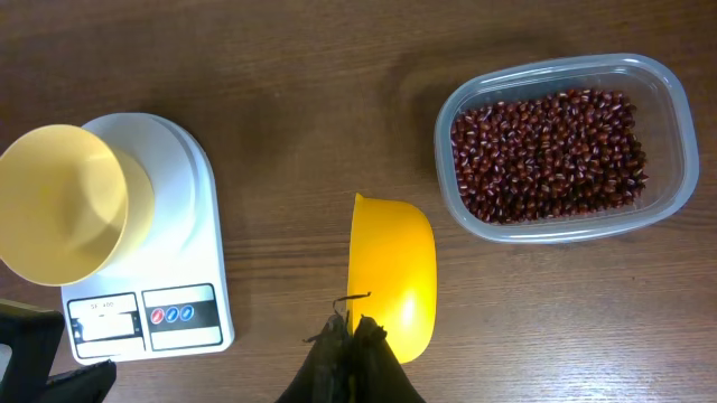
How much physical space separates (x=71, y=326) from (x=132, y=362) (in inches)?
2.50

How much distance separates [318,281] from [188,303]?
115 mm

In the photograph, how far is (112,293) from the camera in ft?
1.065

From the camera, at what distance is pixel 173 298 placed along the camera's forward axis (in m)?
0.319

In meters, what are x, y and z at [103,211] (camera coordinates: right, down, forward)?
(-0.217, 0.009, 0.311)

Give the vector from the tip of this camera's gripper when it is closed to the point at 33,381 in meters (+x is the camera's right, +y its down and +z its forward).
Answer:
(-0.150, 0.049, 0.074)

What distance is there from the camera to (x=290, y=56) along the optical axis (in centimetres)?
34.7

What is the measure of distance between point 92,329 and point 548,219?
402mm

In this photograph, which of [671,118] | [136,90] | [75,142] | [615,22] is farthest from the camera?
[136,90]

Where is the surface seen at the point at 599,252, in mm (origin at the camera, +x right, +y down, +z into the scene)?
(205, 43, 303)

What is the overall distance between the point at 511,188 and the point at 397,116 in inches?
4.68

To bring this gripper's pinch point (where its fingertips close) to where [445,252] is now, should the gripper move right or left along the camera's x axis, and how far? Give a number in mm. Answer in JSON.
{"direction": "right", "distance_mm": 79}

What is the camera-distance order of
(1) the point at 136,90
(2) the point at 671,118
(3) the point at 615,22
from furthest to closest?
(1) the point at 136,90
(3) the point at 615,22
(2) the point at 671,118

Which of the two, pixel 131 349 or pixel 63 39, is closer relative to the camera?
pixel 131 349

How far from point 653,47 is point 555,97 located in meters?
0.126

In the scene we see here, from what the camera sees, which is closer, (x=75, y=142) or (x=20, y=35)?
(x=75, y=142)

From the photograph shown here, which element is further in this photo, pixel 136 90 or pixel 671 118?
pixel 136 90

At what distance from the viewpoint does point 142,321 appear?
324 mm

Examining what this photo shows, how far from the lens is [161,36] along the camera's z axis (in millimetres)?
364

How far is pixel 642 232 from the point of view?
300mm

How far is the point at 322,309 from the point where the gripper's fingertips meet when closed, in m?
0.241

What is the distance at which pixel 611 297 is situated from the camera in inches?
11.79

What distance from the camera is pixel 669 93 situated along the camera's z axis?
0.776 ft

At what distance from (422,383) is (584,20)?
0.348 metres

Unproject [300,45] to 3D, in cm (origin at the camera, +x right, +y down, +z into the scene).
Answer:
(-5.2, -14.9, 34.7)

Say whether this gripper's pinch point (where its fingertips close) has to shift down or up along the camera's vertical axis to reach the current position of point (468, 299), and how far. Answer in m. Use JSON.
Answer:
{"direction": "down", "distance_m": 0.050}

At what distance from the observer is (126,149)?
0.309 m
